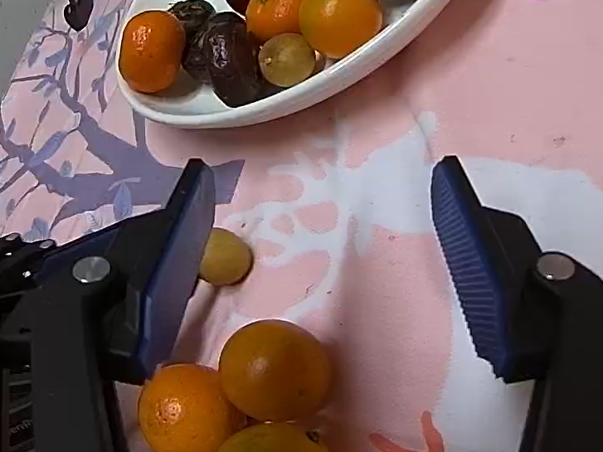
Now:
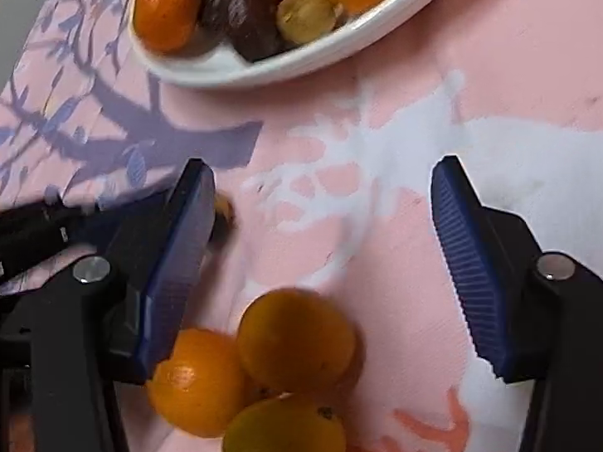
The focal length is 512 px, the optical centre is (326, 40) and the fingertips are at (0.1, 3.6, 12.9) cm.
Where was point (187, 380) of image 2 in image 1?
[174, 413]
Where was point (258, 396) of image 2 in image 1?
[244, 425]
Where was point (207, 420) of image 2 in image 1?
[194, 451]
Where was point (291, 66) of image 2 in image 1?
[272, 108]
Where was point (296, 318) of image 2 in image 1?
[278, 346]
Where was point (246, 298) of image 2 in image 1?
[229, 331]
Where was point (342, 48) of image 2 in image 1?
[321, 91]
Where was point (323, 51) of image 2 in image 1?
[303, 93]
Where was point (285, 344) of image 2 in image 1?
[268, 371]
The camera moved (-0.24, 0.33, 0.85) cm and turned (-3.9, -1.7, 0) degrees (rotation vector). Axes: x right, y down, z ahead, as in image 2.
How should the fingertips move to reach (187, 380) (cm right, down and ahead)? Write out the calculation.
Match in image 1: (174, 413)
Lens distortion: too large to triangulate
Depth ~ 13.1 cm
Right of the camera ~ -4.4 cm
Down from the camera ~ 10.7 cm
From the fingertips = (right, down, depth) - fingertips = (-4.4, 10.7, 13.1) - (0.1, 3.6, 12.9) = (-4.5, 7.1, 0.2) cm
If I closed now, would that point be between the fingertips? no
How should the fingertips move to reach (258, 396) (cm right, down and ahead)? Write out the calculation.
Match in image 1: (244, 425)
Lens distortion: too large to triangulate
Depth ~ 13.4 cm
Right of the camera ~ -2.2 cm
Down from the camera ~ 11.4 cm
From the fingertips = (right, down, depth) - fingertips = (-2.2, 11.4, 13.4) - (0.1, 3.6, 12.9) = (-2.3, 7.8, 0.5) cm
If I closed now, would that point be between the fingertips? no
